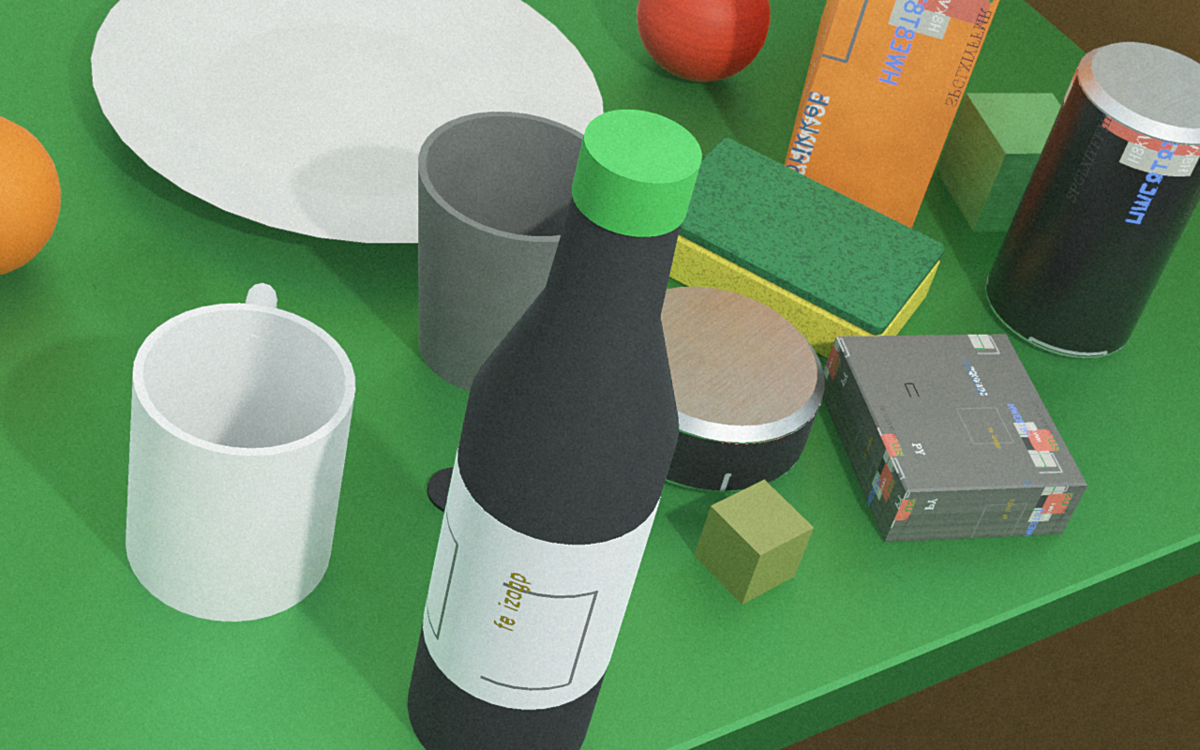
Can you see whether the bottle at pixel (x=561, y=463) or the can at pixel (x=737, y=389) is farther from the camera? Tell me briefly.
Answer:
That would be the can.
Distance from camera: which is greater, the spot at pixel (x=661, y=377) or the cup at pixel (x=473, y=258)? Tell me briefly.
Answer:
The cup at pixel (x=473, y=258) is the more distant one.
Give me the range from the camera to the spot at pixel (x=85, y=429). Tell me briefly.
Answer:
It's roughly 69.4 centimeters from the lens.
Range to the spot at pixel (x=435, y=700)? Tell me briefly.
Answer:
60.6 centimeters.
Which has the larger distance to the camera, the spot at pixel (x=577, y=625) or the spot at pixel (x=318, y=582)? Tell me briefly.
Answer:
Probably the spot at pixel (x=318, y=582).
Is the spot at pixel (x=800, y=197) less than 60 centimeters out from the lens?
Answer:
nope
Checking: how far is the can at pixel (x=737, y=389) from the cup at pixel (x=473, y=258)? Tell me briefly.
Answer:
The distance is about 11.1 centimeters.
